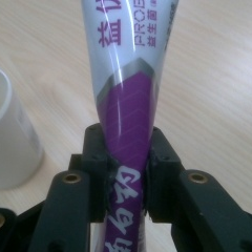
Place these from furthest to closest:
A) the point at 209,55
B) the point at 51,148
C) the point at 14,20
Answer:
the point at 14,20
the point at 209,55
the point at 51,148

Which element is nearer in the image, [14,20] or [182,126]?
[182,126]

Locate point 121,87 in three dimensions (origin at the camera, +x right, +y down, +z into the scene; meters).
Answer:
(-0.002, -0.012, 0.072)

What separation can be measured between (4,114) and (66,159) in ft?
0.32

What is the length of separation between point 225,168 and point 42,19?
340 millimetres

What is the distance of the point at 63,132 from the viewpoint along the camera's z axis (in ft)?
0.81

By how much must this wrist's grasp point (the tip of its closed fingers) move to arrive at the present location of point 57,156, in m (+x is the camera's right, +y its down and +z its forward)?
(-0.068, 0.025, 0.120)

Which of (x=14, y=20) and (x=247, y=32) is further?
(x=14, y=20)

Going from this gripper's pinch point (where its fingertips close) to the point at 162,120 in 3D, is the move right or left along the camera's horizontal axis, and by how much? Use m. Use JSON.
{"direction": "right", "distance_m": 0.043}

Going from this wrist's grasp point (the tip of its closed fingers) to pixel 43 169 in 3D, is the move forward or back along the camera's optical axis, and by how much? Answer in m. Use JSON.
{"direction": "forward", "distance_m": 0.112}

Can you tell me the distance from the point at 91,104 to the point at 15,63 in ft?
0.45

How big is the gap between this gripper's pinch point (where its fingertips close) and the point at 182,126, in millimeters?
154

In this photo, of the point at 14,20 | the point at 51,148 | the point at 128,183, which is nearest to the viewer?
the point at 128,183

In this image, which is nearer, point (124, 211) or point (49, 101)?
point (124, 211)

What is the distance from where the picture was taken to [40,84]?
285mm

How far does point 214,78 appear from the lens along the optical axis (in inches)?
11.41

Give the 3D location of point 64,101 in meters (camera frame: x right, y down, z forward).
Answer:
(-0.075, -0.030, 0.270)

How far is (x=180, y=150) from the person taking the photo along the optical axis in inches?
9.35

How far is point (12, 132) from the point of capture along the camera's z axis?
15.9 cm

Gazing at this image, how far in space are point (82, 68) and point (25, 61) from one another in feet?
0.28

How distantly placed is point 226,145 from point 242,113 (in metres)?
0.05

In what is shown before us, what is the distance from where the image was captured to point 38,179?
0.22m

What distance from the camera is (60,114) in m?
0.26

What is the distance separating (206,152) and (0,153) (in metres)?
0.19

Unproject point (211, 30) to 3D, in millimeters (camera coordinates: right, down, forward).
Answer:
(120, -135, 338)

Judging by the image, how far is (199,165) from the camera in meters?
0.23

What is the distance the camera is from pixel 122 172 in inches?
2.86
